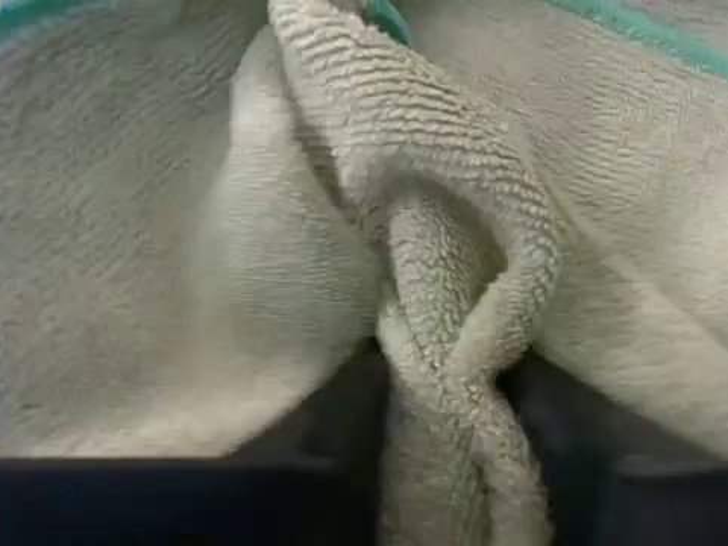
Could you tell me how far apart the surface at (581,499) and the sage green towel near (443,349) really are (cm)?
Close to 4.1 centimeters.
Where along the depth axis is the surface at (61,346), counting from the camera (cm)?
Close to 11.5 centimeters.
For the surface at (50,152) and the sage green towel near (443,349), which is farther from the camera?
The surface at (50,152) is farther.
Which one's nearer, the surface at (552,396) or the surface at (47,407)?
The surface at (552,396) is in front.
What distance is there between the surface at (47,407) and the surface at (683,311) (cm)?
About 13.9 centimeters apart.
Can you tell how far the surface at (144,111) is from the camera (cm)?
Approximately 12.2 centimeters.
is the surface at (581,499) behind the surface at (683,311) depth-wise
no
